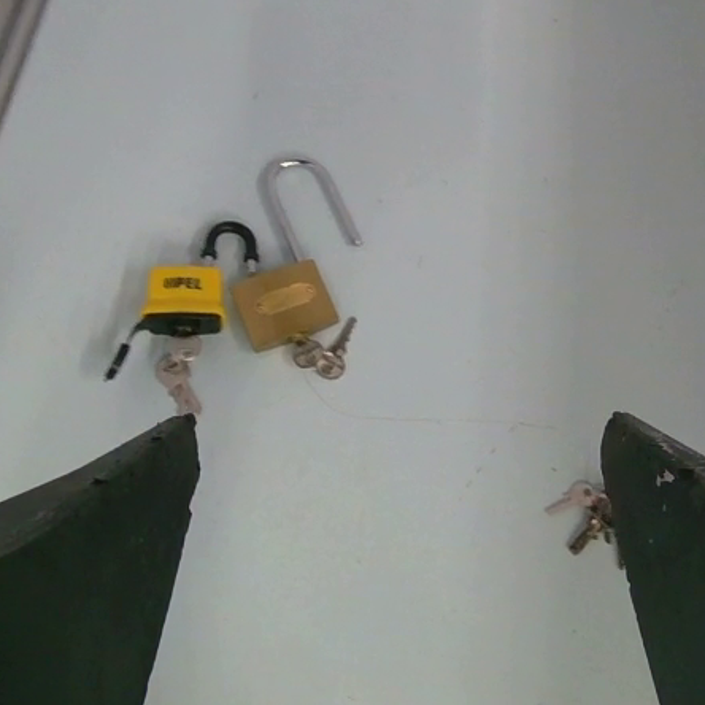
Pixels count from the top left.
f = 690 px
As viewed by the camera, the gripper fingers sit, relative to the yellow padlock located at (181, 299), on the right.
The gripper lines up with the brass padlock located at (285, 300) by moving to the left.
